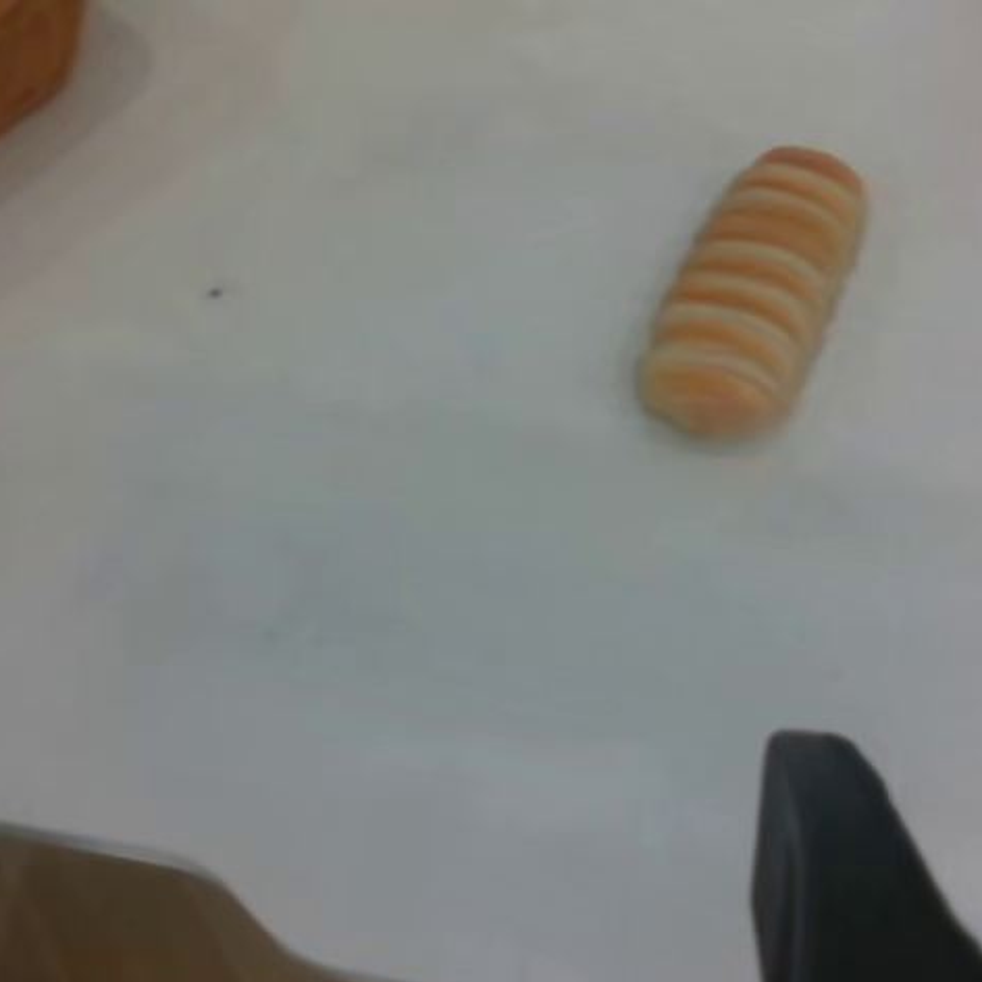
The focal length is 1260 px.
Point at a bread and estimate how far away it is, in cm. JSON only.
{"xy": [752, 288], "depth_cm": 49.1}
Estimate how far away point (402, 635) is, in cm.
46.6
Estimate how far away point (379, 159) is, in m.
0.587
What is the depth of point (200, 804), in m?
0.439
